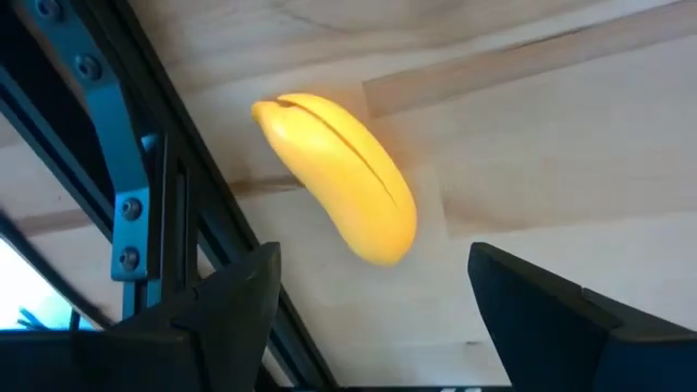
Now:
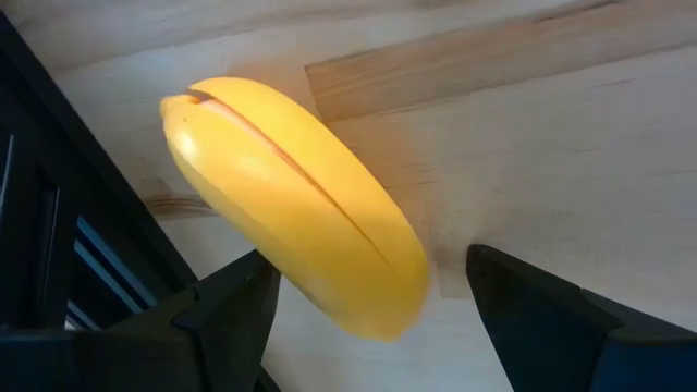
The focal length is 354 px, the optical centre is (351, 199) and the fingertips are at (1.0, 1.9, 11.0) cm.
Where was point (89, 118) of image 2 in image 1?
[201, 127]
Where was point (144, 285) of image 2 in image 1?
[228, 247]
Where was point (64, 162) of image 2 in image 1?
[187, 156]
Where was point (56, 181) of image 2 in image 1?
[186, 168]
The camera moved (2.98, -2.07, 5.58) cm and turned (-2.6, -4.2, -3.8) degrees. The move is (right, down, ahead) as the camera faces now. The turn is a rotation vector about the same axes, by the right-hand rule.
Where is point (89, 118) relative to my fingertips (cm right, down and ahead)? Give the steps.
Match in image 1: (201, 127)
Lens distortion: small
Corrected for the turn = (201, 127) rotated by (2.6, 4.2, 3.8) degrees = (235, 103)
Shift in x = 235 - 89 = 146 px
Pixels from centre = 235 - 351 = -116 px
Depth = (focal length * move right - pixels from centre * move ahead) / shift = (354 * 2.98 - (-116) * 5.58) / 146 = (1054.92 - (-647.28)) / 146 = 1702.2 / 146 = 11.7 cm
Right of the camera = (x - centre x) * depth / focal length = (89 - 351) * 11.7 / 354 = -8.7 cm
Down from the camera = (y - centre y) * depth / focal length = (118 - 199) * 11.7 / 354 = -2.7 cm
From the fingertips = (right, down, depth) - fingertips = (-8.7, -2.7, 11.7) - (1.0, 1.9, 11.0) = (-9.7, -4.6, 0.7) cm
Between the fingers? no
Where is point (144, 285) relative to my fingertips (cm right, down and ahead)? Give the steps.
Match in image 1: (228, 247)
Lens distortion: small
Corrected for the turn = (228, 247) rotated by (2.6, 4.2, 3.8) degrees = (255, 223)
Shift in x = 255 - 144 = 111 px
Pixels from centre = 255 - 351 = -96 px
Depth = (focal length * move right - pixels from centre * move ahead) / shift = (354 * 2.98 - (-96) * 5.58) / 111 = (1054.92 - (-535.68)) / 111 = 1590.6 / 111 = 14.3 cm
Right of the camera = (x - centre x) * depth / focal length = (144 - 351) * 14.3 / 354 = -8.4 cm
Down from the camera = (y - centre y) * depth / focal length = (285 - 199) * 14.3 / 354 = 3.5 cm
From the fingertips = (right, down, depth) - fingertips = (-8.4, 3.5, 14.3) - (1.0, 1.9, 11.0) = (-9.4, 1.6, 3.3) cm
Between the fingers? no
